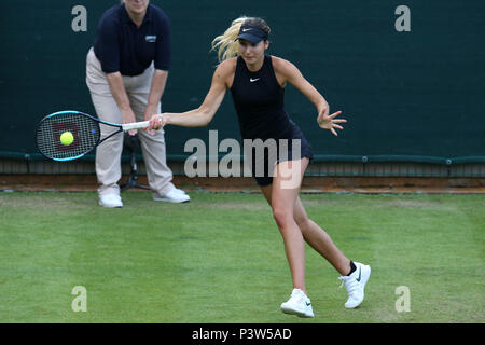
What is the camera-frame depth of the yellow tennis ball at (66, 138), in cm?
1197.7
